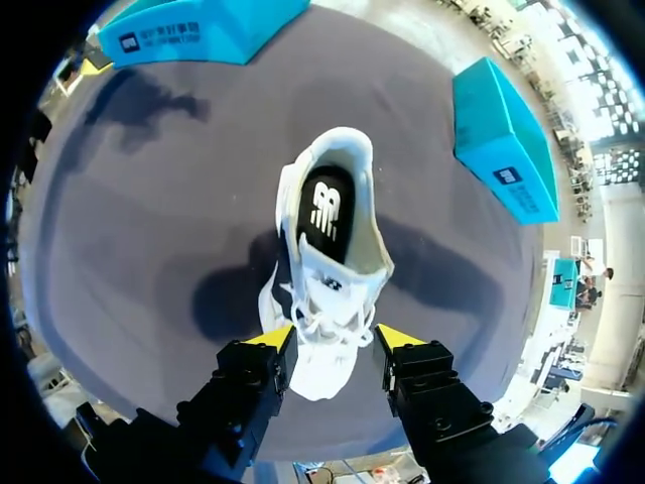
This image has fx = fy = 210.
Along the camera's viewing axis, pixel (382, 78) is 29.3 centimeters out.
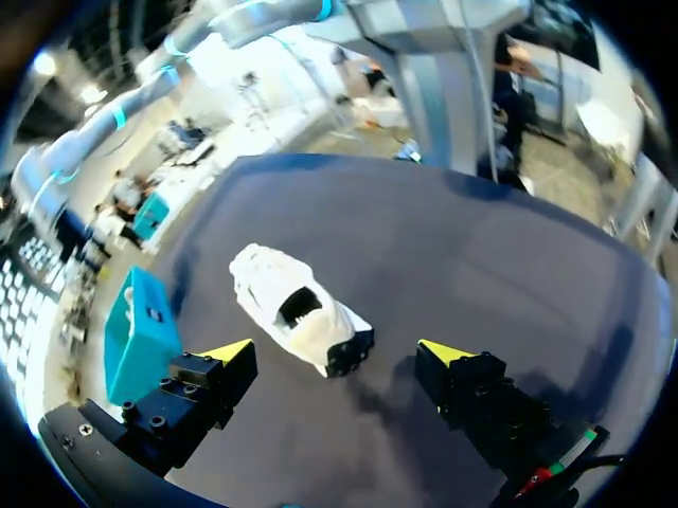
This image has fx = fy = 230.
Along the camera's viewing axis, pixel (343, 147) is 206.6 centimeters out.
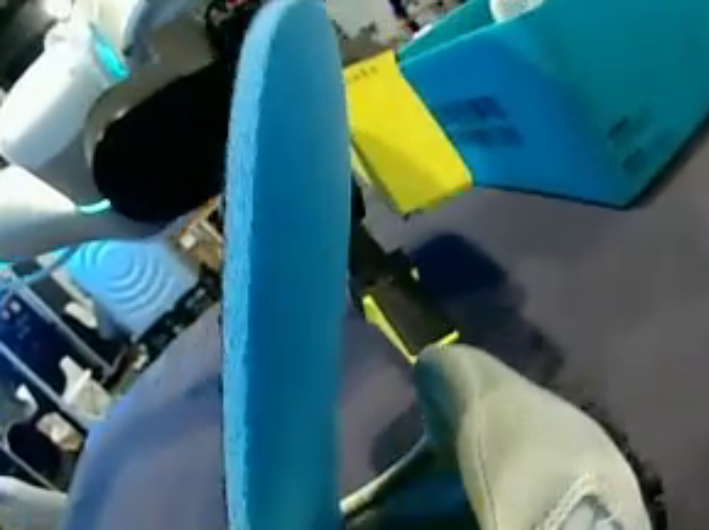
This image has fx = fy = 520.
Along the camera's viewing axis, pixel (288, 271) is 8.1 centimeters out.
